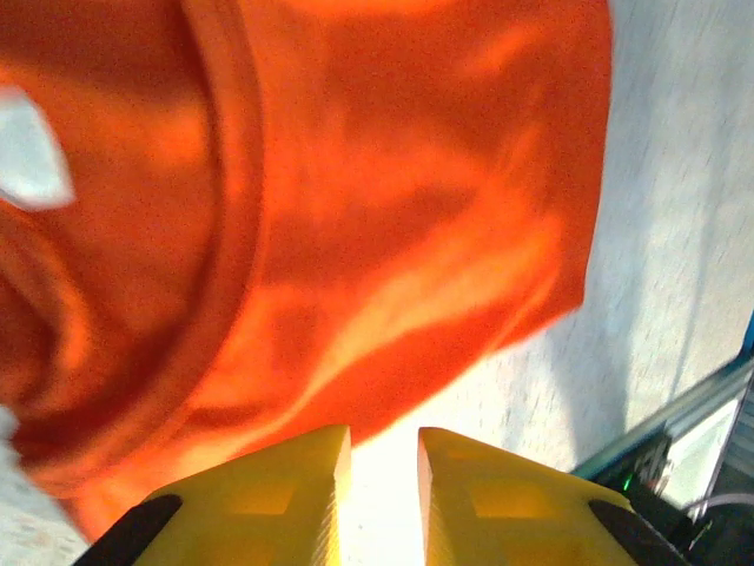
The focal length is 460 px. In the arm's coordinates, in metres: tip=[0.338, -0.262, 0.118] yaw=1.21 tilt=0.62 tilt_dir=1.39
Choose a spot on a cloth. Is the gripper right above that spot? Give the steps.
Cloth: at (336, 197)
Where the gripper would land: (247, 311)
Offset right in the picture ≈ 0.040 m
Offset up in the picture ≈ 0.033 m
Picture right, in the arm's axes = (cos(yaw), sin(yaw)) = (cos(1.21), sin(1.21)) = (0.353, 0.936)
Picture up, in the arm's axes = (-sin(yaw), cos(yaw)) = (-0.936, 0.353)
Move = offset right × picture right + offset up × picture up = 0.040 × (0.353, 0.936) + 0.033 × (-0.936, 0.353) = (-0.017, 0.049) m
Target = tip + move = (0.338, -0.262) + (-0.017, 0.049) = (0.321, -0.213) m
Distance to move = √((-0.017)² + 0.049²) = 0.052 m
Lined up (within 0.02 m)? 0.052 ≥ 0.02, so no
